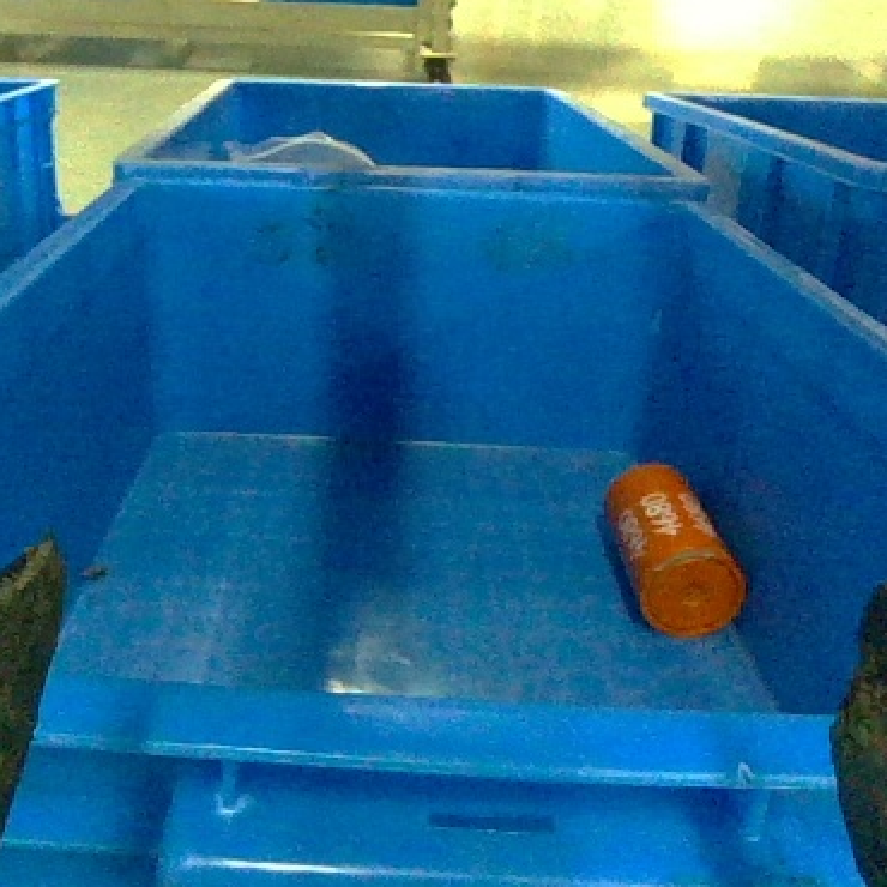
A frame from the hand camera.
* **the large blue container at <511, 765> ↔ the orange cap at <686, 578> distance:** 29 cm
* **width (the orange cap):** 4 cm
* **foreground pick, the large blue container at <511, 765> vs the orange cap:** the large blue container
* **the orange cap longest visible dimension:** 8 cm
